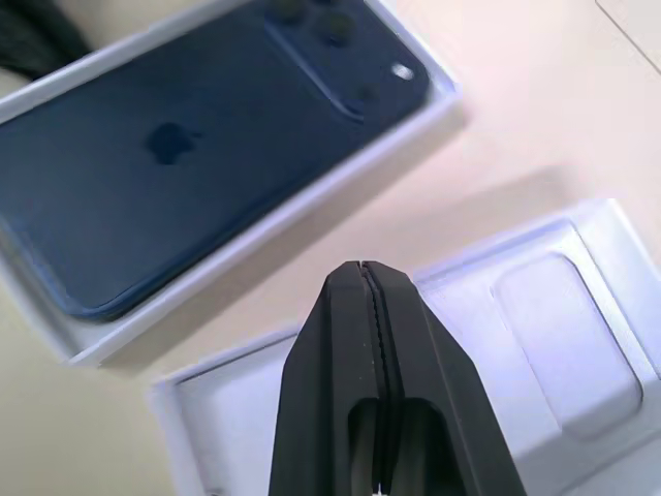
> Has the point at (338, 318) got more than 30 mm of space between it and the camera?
yes
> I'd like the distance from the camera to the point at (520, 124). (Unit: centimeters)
around 18.1 cm
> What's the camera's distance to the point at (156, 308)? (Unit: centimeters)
around 13.7 cm
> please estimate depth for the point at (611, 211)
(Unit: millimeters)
around 165 mm
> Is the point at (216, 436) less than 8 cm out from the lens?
no
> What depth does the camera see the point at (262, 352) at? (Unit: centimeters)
around 14.1 cm
